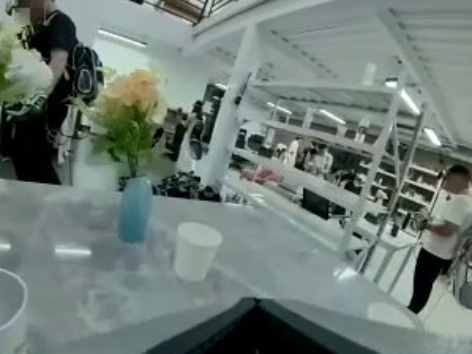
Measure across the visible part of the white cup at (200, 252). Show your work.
Actual size ≈ 6.2 cm
Opposite edges: (176, 250), (217, 254)
Size in the image = √((217 − 176)² + (254 − 250)²) = 41 px
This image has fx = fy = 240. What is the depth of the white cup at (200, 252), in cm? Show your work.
Depth = focal length × actual size ÷ size in the image = 240 × 6.2 ÷ 41 = 36.3 cm
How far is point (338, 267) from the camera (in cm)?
55.9
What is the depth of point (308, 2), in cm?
200.4
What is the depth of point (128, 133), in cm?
34.8
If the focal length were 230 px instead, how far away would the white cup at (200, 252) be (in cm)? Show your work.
Depth = focal length × actual size ÷ size in the image = 230 × 6.2 ÷ 41 = 34.8 cm
